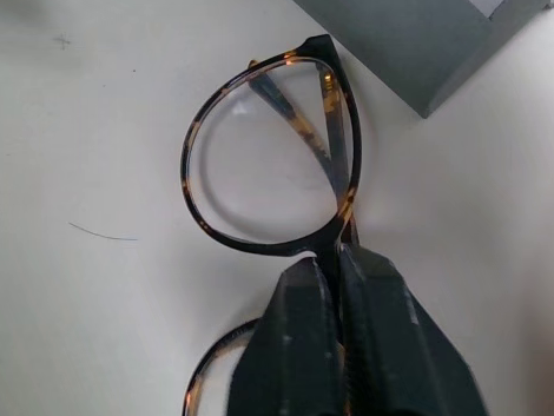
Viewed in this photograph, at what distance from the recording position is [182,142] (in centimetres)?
13.4

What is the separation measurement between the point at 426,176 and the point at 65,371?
10.8 cm

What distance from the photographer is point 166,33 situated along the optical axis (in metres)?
0.147

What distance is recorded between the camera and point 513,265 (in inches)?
4.74

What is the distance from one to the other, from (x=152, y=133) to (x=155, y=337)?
0.058 meters

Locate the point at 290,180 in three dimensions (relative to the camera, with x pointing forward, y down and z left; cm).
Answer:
(12.9, -0.7, -0.4)

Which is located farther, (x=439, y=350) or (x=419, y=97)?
(x=419, y=97)

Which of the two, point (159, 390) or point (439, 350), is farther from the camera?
point (159, 390)

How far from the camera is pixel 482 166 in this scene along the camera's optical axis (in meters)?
0.130

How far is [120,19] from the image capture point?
149 millimetres

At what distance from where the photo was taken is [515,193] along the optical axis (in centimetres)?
12.7

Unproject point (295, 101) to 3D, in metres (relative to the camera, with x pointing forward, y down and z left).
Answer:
(0.136, -0.031, -0.005)

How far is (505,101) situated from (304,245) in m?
0.075

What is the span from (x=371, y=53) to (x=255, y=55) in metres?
0.035

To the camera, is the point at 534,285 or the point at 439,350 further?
the point at 534,285

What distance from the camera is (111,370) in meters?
0.116

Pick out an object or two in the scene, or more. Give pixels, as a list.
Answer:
- glasses [269, 172]

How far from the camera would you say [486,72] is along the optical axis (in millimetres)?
139
